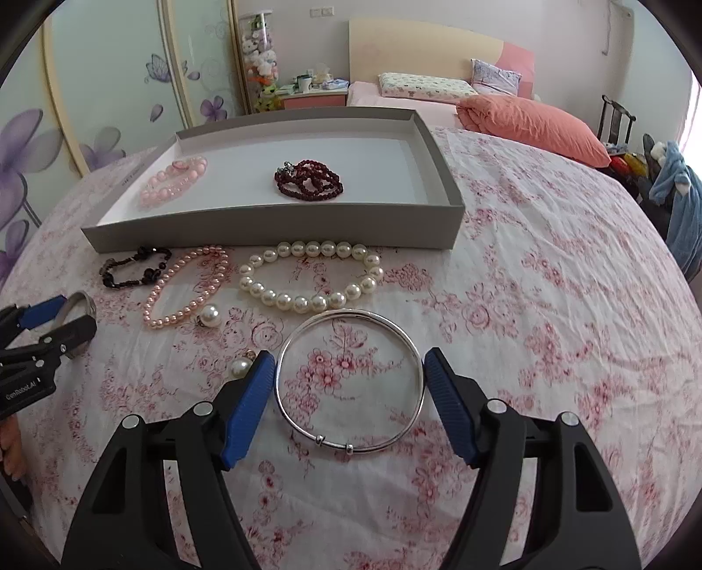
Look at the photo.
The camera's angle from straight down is 37 degrees.
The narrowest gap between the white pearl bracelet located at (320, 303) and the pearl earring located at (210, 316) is 0.8in.
